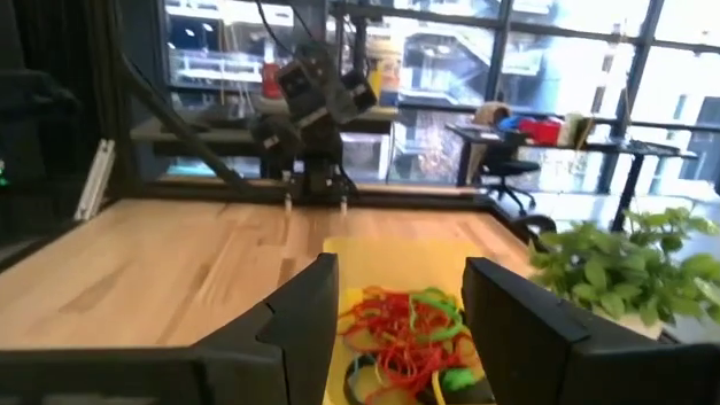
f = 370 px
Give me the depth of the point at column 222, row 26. 326.9cm
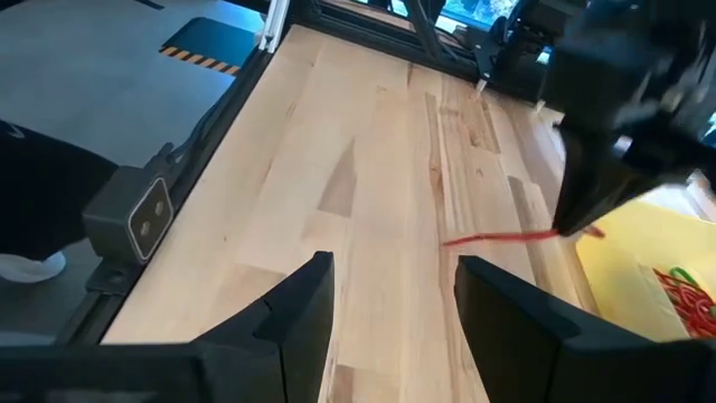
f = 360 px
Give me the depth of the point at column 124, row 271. 23.3cm
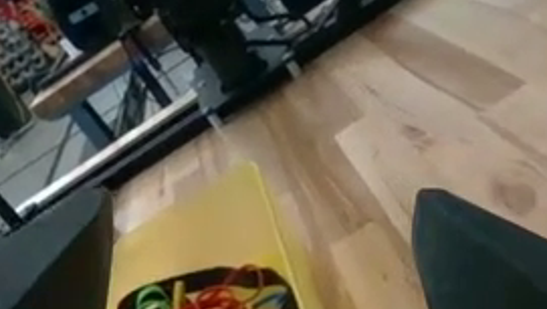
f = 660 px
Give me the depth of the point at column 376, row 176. 47.4cm
